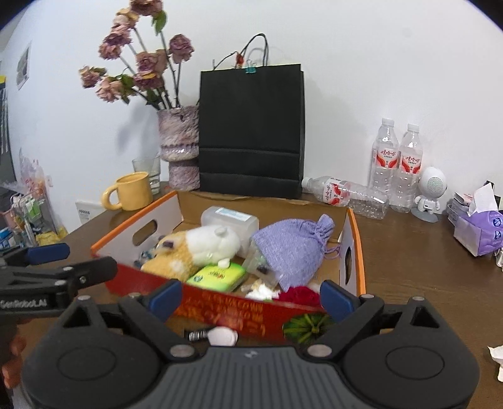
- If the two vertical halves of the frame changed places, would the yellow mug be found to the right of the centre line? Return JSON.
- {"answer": "yes"}
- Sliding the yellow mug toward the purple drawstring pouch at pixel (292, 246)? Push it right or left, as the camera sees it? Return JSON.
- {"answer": "right"}
